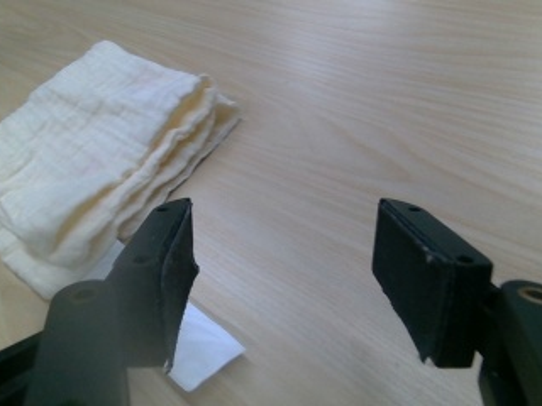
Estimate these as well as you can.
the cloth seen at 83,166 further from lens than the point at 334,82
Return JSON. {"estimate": false}
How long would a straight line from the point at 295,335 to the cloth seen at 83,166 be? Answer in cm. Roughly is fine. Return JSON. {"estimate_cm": 15}
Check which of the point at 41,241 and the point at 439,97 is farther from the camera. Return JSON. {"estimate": "point at 439,97"}
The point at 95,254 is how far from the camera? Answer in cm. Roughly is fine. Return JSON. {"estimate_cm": 18}
